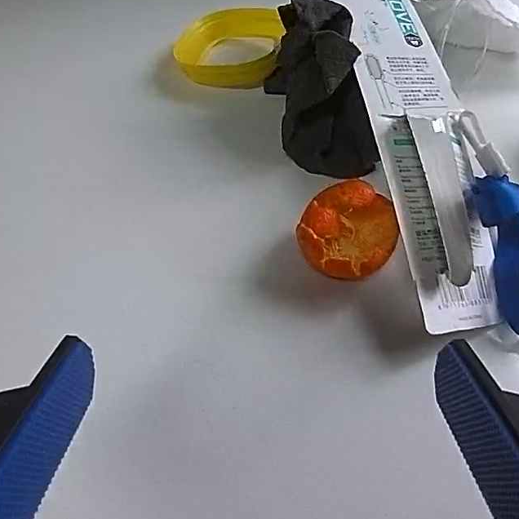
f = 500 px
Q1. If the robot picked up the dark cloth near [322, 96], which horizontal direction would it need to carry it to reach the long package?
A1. right

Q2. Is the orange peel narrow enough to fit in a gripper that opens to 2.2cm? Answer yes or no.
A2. no

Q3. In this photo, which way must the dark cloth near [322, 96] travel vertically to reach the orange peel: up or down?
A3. down

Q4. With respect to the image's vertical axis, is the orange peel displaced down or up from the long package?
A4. down

